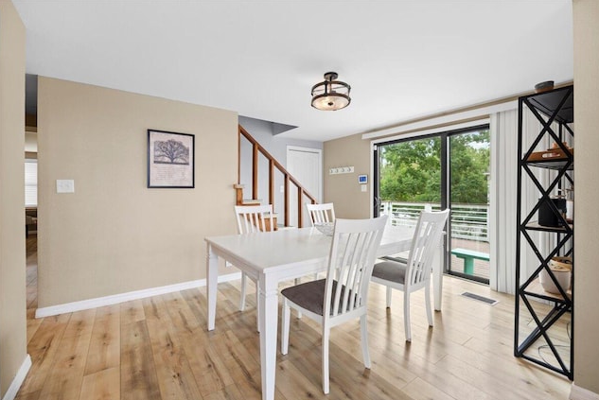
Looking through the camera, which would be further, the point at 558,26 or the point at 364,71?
the point at 364,71

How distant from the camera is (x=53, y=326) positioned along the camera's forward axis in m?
2.33

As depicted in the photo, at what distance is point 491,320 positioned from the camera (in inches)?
94.8

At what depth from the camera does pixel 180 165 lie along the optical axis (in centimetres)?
316

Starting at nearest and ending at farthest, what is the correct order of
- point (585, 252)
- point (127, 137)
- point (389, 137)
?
point (585, 252) → point (127, 137) → point (389, 137)

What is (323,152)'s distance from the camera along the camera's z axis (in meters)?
5.48

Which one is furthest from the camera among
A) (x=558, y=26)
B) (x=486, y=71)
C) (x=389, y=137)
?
(x=389, y=137)

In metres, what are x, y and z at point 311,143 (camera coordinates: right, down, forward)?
(0.24, -1.10, 5.40)

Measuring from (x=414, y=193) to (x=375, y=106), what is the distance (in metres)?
1.50

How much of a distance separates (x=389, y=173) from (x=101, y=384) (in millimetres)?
4069

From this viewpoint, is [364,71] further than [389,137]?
No

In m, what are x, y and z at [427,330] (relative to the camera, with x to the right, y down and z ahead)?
(1.02, 1.05, 2.23)

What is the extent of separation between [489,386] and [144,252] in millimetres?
3105

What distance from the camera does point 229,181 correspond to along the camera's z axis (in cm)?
351

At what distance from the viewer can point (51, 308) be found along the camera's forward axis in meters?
2.53

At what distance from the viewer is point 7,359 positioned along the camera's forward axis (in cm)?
149

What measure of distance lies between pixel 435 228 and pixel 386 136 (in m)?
2.43

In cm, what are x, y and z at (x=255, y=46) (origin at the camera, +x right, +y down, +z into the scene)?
(-32, -109, 199)

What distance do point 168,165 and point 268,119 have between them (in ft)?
4.80

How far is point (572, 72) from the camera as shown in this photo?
236cm

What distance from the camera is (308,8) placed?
1580 millimetres

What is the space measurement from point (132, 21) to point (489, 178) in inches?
142

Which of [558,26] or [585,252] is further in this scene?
[558,26]
